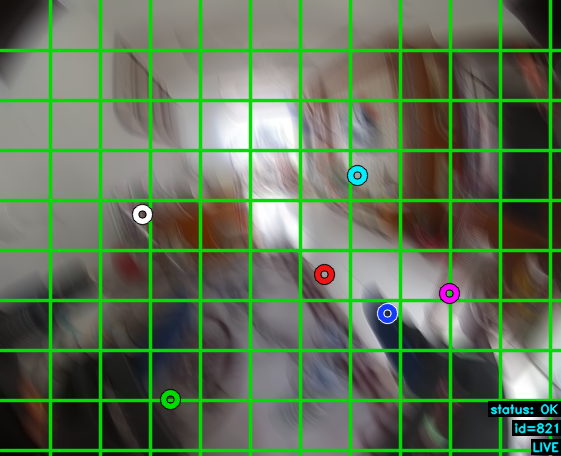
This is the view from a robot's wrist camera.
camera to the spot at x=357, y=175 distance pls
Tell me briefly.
Estimated at 335.8 cm.
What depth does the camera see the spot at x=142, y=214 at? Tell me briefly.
I'd estimate 104.2 cm.
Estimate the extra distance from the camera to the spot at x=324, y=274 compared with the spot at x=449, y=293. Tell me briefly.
Looks like 138.6 cm.
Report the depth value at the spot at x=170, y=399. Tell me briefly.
About 26.5 cm from the camera.
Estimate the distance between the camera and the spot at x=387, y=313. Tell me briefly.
8.5 cm, roughly.
